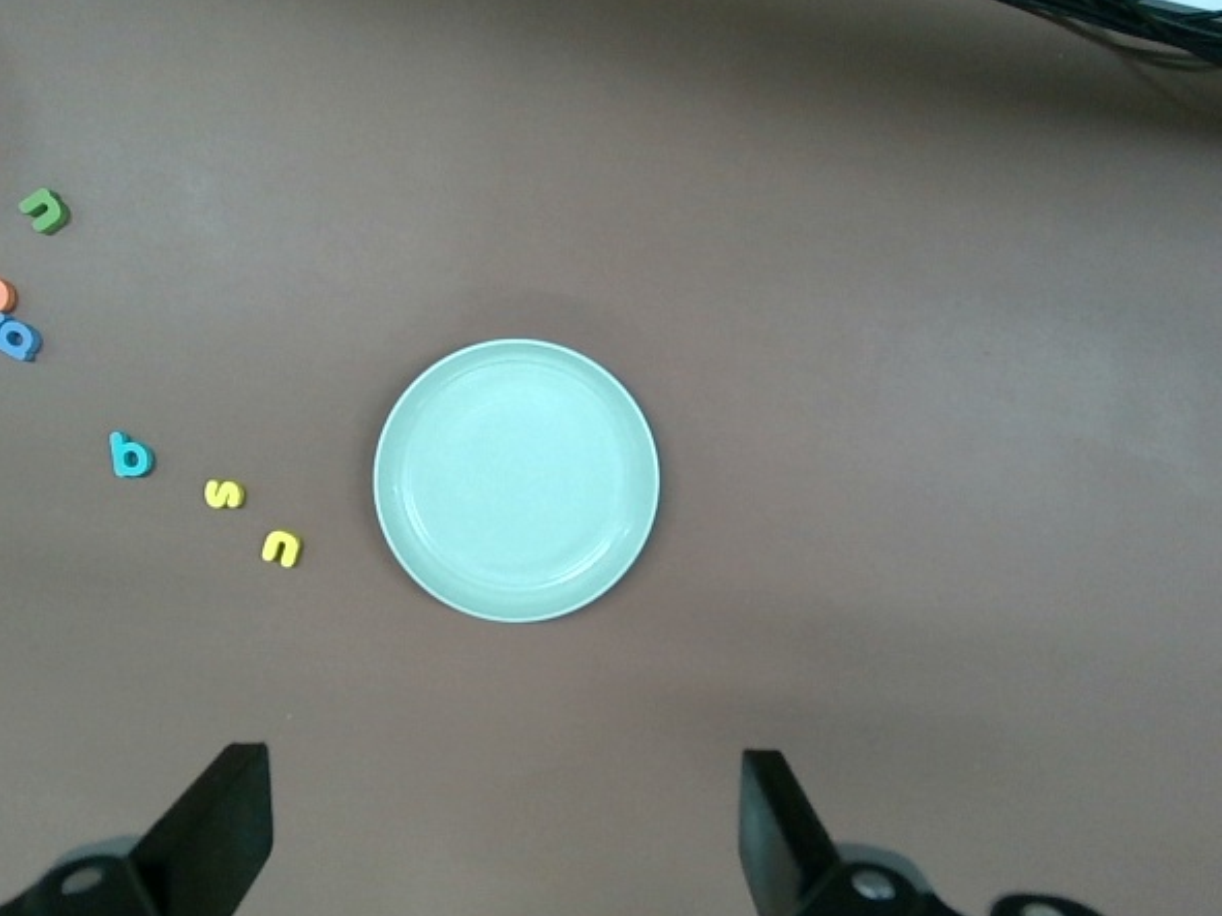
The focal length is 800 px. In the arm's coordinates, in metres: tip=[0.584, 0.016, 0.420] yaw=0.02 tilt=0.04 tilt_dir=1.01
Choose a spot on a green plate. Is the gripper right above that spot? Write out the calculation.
Green plate: pixel (517, 482)
Where the gripper would land: (534, 507)
Gap right in the picture ≈ -0.012 m
Gap up in the picture ≈ 0.019 m
Picture right, in the arm's axes = (cos(yaw), sin(yaw)) = (cos(0.02), sin(0.02)) = (1.000, 0.020)
Picture up, in the arm's axes = (-sin(yaw), cos(yaw)) = (-0.020, 1.000)
Move = gap right × picture right + gap up × picture up = -0.012 × (1.000, 0.020) + 0.019 × (-0.020, 1.000) = (-0.012, 0.019) m
New position = tip + move = (0.584, 0.016) + (-0.012, 0.019) = (0.572, 0.035) m
Distance to move = √((-0.012)² + 0.019²) = 0.022 m
Lined up (within 0.02 m)? 0.022 ≥ 0.02, so no
